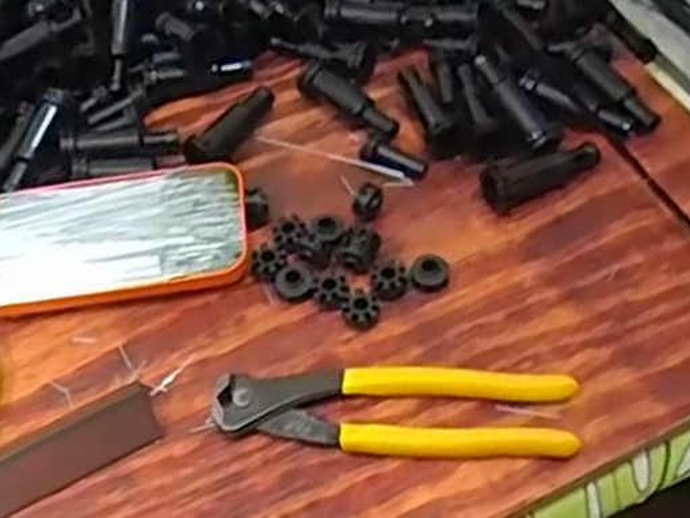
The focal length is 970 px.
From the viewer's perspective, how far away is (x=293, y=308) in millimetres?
496

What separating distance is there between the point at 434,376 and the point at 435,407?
1.5 cm

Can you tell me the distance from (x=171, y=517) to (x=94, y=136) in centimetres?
23.2

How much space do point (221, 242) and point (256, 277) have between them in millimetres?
26

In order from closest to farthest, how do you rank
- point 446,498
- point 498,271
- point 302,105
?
point 446,498
point 498,271
point 302,105

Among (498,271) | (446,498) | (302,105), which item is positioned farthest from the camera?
(302,105)

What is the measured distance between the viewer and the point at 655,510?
108.6cm

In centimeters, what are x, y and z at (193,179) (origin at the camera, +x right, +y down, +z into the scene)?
(-8.4, -4.4, 53.4)

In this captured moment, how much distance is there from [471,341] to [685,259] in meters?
0.121

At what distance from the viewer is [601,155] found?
1.774 ft

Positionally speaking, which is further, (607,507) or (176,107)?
(176,107)

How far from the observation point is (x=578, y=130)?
54.4 centimetres

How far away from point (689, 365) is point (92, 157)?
34.0 centimetres

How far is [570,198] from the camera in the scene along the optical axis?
523 mm

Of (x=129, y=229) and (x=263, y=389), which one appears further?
(x=129, y=229)

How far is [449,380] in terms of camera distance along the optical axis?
458mm

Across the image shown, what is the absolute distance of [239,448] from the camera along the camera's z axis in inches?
17.87

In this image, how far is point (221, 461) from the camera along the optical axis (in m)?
0.451

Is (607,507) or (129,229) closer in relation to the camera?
(607,507)

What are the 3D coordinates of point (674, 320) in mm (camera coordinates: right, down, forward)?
(162, 30, 478)

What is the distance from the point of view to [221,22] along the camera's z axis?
23.05 inches

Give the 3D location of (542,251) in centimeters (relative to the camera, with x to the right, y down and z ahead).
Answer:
(10.3, -0.4, 50.4)

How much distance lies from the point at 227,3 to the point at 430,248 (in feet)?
0.666
